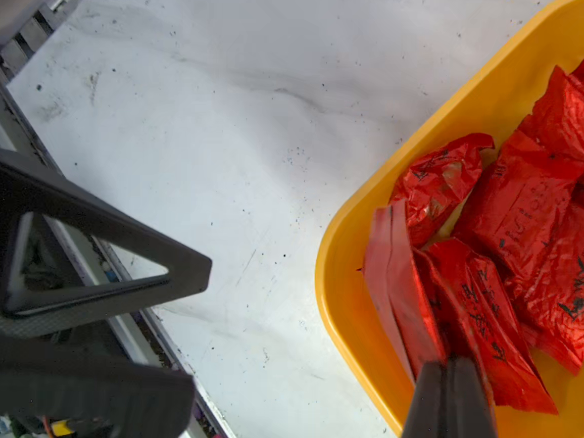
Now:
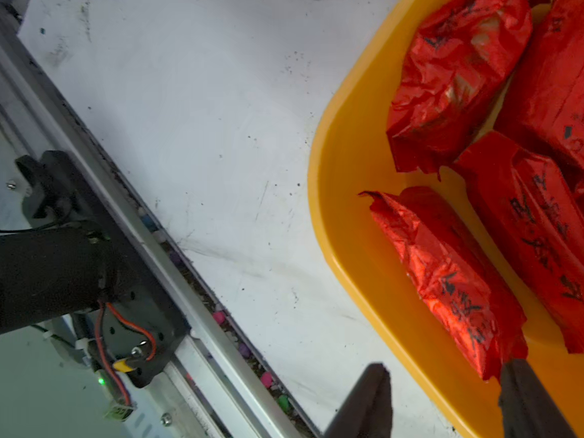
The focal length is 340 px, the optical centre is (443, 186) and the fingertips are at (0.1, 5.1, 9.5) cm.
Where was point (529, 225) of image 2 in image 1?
[474, 304]
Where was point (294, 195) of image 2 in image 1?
[278, 264]
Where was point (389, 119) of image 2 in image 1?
[383, 222]
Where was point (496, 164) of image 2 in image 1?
[455, 260]
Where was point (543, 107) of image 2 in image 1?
[487, 224]
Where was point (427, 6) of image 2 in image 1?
[417, 151]
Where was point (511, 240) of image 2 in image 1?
[461, 313]
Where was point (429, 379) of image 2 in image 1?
[396, 420]
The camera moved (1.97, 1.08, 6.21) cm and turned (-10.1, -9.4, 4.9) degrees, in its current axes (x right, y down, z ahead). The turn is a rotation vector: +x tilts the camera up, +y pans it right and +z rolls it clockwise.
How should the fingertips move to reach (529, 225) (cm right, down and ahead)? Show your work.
In image 1: (474, 304)
Lens distortion: small, but non-square pixels can throw off triangulation
Depth by eye ≈ 13.4 cm
Right of the camera = (x - centre x) * depth / focal length = (529 - 443) * 13.4 / 340 = 3.4 cm
Down from the camera = (y - centre y) * depth / focal length = (225 - 186) * 13.4 / 340 = 1.5 cm
From the fingertips = (right, down, depth) - fingertips = (3.4, 1.5, 13.4) - (0.1, 5.1, 9.5) = (3.3, -3.6, 3.9) cm
Would closing now pinch that exact spot? no
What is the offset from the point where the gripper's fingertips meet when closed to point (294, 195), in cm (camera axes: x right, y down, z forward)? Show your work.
In image 1: (278, 264)
Lens distortion: small
Without the rotation = (278, 264) rotated by (10.1, 9.4, -4.9) degrees = (350, 210)
Shift in x = 350 - 294 = 56 px
Pixels from centre = 350 - 443 = -93 px
Depth = (focal length * move right - pixels from centre * move ahead) / shift = (340 * 1.97 - (-93) * 6.21) / 56 = (669.8 - (-577.53)) / 56 = 1247.33 / 56 = 22.3 cm
Right of the camera = (x - centre x) * depth / focal length = (294 - 443) * 22.3 / 340 = -9.8 cm
Down from the camera = (y - centre y) * depth / focal length = (195 - 186) * 22.3 / 340 = 0.6 cm
From the fingertips = (right, down, depth) - fingertips = (-9.8, 0.6, 22.3) - (0.1, 5.1, 9.5) = (-9.9, -4.5, 12.8) cm
Would closing now pinch that exact spot? no
